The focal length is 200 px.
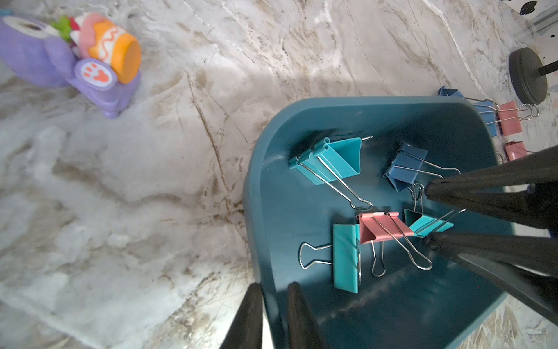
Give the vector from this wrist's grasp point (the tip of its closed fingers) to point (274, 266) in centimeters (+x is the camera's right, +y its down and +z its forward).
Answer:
(-0.2, 1.2, 5.6)

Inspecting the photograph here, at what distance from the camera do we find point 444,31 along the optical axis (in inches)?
12.05

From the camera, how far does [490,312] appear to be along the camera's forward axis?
15.2 cm

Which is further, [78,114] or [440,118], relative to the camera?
[440,118]

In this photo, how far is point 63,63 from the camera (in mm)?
92

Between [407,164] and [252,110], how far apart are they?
0.563 feet

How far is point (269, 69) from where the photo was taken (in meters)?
0.176

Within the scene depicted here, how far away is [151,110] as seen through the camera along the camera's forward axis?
13.5 centimetres

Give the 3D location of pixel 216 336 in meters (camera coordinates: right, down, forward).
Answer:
(-0.041, 0.101, 0.135)

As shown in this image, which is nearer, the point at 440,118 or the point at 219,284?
the point at 219,284

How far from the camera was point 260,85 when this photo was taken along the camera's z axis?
0.171 meters

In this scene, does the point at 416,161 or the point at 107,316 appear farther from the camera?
the point at 416,161

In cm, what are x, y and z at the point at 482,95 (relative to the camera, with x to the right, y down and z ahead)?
(34.5, -13.3, 32.9)

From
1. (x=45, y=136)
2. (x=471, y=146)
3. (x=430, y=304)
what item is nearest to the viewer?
(x=45, y=136)

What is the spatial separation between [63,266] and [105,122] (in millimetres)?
82

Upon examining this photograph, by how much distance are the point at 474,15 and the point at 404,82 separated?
10.52 inches

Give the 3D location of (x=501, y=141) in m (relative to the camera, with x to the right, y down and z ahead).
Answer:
(0.385, -0.063, 0.336)

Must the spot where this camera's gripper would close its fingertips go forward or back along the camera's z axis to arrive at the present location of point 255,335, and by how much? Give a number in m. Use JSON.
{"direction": "back", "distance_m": 0.031}

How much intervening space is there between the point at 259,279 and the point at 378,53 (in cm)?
27.3

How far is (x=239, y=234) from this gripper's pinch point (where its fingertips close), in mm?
61

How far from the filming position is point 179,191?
136 millimetres

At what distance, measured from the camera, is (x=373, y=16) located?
0.242m

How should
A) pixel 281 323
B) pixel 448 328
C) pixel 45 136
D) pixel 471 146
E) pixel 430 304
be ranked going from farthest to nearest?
pixel 471 146 > pixel 430 304 > pixel 448 328 > pixel 45 136 > pixel 281 323

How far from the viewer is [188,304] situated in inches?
5.14

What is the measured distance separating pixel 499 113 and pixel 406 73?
0.228m

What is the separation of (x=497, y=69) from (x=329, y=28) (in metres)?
0.388

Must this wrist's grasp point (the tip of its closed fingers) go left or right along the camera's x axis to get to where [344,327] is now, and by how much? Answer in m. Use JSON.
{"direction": "right", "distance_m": 0.053}
